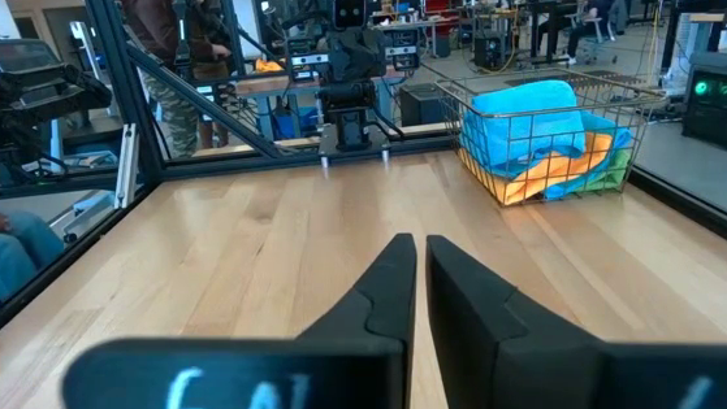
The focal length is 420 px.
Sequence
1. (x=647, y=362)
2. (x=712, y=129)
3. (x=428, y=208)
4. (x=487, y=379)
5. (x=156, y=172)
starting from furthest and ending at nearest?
(x=712, y=129)
(x=156, y=172)
(x=428, y=208)
(x=487, y=379)
(x=647, y=362)

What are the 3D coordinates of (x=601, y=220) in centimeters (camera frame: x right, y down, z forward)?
(27.4, 1.8, 48.0)

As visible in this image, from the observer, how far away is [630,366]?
3.5 cm

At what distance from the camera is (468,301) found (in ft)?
0.24

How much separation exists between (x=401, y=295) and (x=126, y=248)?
22.40 inches

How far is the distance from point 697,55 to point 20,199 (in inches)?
166.31

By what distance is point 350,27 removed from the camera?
0.57 meters

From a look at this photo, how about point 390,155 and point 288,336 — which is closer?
point 288,336

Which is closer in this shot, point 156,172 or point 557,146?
point 557,146

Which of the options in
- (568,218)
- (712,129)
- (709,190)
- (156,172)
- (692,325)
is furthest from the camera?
(712,129)

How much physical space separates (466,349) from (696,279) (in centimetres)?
40.7

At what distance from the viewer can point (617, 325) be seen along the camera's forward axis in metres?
0.33

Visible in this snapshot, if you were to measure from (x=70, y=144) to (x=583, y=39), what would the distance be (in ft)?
15.06

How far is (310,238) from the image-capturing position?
0.52 meters

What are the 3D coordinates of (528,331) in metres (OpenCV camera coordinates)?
(0.025, 0.019, 0.064)

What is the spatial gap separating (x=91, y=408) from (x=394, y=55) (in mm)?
611

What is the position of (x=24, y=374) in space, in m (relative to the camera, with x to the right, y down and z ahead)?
(-0.279, 0.140, 0.354)

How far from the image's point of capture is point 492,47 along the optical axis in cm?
421.5

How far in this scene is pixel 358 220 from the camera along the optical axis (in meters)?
0.55

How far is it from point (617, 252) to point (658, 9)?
160.75 inches

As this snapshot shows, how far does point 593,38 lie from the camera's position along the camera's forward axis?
13.296 ft

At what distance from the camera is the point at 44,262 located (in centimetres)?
52.1

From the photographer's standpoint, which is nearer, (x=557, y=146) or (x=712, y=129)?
(x=557, y=146)
